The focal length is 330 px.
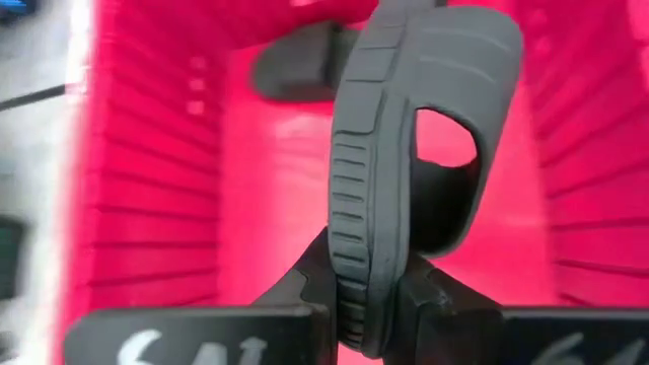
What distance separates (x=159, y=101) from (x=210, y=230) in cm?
16.3

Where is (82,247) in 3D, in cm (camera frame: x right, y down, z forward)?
(-19.4, 4.9, 25.8)

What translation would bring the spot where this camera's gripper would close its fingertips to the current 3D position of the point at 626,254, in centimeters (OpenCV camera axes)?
(20.4, 3.0, 12.3)

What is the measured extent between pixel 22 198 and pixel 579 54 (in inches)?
113.96

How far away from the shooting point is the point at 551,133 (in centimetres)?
32.5

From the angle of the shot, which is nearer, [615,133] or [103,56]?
[615,133]

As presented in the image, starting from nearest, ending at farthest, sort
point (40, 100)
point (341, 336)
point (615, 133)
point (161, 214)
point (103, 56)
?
1. point (341, 336)
2. point (615, 133)
3. point (103, 56)
4. point (161, 214)
5. point (40, 100)

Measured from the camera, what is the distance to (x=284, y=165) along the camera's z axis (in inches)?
17.30

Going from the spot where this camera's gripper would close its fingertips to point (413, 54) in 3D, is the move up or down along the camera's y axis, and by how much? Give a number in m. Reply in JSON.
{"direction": "up", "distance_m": 0.054}

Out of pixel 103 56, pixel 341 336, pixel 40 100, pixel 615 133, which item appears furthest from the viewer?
pixel 40 100

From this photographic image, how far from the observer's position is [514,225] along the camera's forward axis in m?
0.34

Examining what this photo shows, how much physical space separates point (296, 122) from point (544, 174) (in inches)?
11.72

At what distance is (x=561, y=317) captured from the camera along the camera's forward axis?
0.04 metres

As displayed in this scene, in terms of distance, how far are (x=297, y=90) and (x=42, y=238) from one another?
2.36 metres

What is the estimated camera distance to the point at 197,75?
1.373ft

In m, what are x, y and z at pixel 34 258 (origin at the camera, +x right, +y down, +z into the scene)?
(-1.740, 0.431, 1.936)

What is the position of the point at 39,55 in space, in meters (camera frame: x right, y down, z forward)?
(-2.084, -0.946, 2.354)

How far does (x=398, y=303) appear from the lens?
0.07 m

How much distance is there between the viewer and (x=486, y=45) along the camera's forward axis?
0.09 m

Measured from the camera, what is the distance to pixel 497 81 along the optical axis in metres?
0.09

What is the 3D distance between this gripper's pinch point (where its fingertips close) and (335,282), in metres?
0.04

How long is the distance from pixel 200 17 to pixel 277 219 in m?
0.27

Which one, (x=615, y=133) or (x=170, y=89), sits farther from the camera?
(x=170, y=89)

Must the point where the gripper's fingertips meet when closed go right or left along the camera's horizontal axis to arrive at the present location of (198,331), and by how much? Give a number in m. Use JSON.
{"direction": "left", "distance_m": 0.024}

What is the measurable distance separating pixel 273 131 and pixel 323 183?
10.5 centimetres

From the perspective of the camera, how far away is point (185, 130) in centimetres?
38.5

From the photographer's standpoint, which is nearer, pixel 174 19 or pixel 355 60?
pixel 355 60
